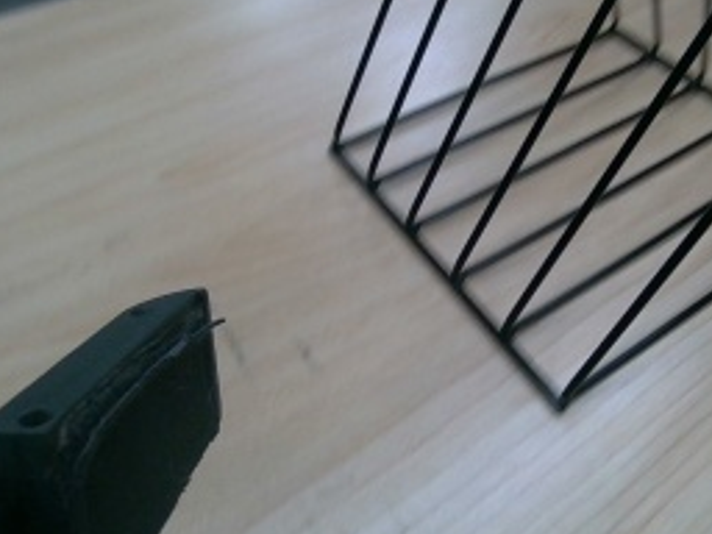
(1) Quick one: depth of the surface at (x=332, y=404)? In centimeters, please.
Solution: Roughly 20.8 cm.
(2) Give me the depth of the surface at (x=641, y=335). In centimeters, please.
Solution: Roughly 21.6 cm.
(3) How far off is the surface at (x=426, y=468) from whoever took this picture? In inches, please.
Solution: Roughly 7.6 in.
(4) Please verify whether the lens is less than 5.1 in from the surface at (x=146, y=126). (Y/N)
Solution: N.
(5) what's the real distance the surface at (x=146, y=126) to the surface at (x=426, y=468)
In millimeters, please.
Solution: Roughly 214 mm.
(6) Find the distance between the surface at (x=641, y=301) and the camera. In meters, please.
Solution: Roughly 0.192 m.
